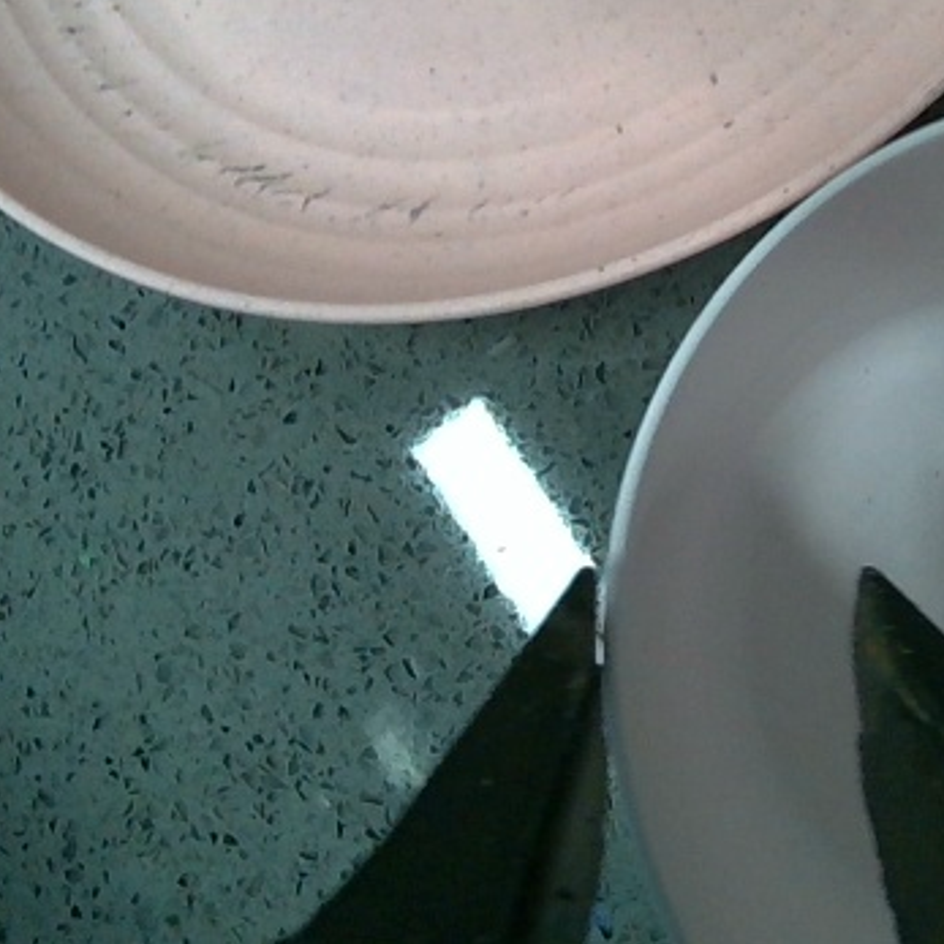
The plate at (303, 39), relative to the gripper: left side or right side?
Left
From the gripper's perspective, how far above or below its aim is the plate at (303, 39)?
2.4cm up
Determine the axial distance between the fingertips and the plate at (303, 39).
Roughly 10.9cm
